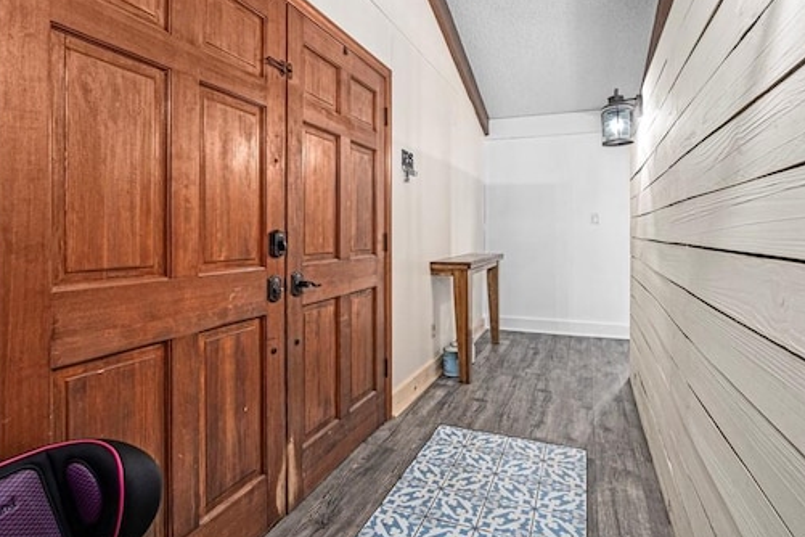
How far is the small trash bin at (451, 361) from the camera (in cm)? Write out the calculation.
Endpoints: (450, 341), (452, 377)
Actual span ≈ 27.3 cm
Span in pixels = √((452 − 450)² + (377 − 341)²) = 36 px
Focal length ≈ 450 px
Distance = focal length × actual span / span in pixels = 450 × 27.3 / 36 = 341.2 cm
